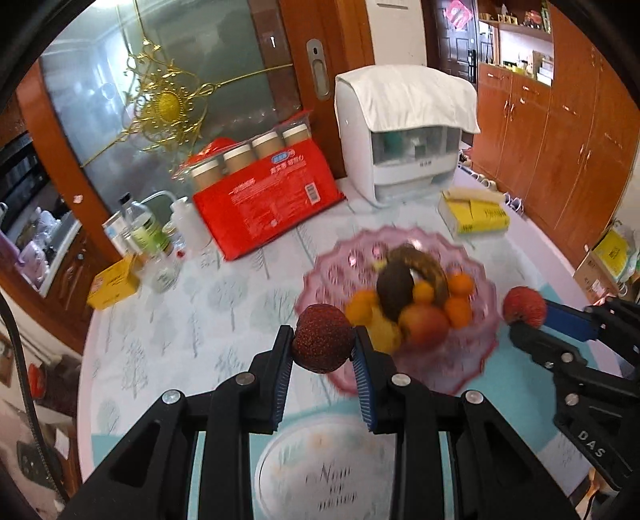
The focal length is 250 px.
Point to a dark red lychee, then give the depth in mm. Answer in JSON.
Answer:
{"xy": [323, 338], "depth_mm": 105}

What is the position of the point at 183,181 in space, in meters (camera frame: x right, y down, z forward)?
(-0.255, -0.171, 0.392)

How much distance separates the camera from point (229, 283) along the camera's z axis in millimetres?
459

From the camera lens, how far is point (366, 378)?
8.3 centimetres

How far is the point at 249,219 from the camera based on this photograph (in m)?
0.45

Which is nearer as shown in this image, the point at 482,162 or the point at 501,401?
the point at 501,401

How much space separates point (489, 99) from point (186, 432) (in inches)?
90.96

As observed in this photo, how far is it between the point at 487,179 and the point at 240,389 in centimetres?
240.6

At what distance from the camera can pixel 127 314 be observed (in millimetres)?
453

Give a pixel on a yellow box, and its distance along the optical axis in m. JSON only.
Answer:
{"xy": [474, 217], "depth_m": 0.392}

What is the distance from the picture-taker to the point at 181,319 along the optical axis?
0.42 metres

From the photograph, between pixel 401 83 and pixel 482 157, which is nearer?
pixel 401 83

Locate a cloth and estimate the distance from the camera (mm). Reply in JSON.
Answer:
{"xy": [415, 100], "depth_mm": 334}

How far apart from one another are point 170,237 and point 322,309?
57.8 cm

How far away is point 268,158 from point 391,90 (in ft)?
0.86

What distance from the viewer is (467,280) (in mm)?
293

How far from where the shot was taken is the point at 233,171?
0.41 m

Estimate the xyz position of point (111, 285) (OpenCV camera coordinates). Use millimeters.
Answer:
(-525, 36, 459)

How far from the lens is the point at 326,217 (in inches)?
20.93

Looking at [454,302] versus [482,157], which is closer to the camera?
[454,302]

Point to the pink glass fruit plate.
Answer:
(483,348)
